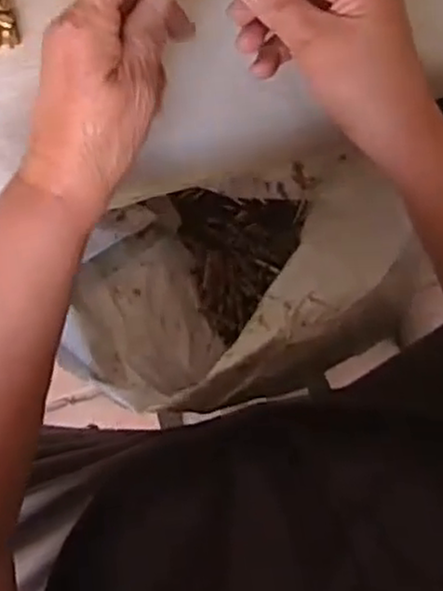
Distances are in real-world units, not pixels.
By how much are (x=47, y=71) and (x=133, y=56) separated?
0.045 metres

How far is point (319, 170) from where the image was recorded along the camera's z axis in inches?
24.19

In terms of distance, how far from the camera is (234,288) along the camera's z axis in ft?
2.373

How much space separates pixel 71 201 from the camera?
35.9 centimetres

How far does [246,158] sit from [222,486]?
0.304 meters

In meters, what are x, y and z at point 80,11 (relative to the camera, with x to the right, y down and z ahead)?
(-0.070, -0.139, 0.335)

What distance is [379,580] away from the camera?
1.073 feet

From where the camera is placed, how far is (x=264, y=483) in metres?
0.389

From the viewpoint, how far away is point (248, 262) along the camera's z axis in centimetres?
71.7

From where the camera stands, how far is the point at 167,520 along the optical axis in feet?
1.270

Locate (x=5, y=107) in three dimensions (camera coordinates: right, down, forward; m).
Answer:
(-0.138, -0.119, 0.439)

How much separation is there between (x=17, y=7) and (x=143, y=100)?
0.476 ft

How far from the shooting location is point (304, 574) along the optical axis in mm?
336

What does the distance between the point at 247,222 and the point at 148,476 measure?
1.120 ft

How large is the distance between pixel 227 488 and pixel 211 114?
0.320 m

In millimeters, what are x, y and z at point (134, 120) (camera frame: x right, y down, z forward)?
(-44, -88, 354)

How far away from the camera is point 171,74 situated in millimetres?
576

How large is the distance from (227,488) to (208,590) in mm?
59
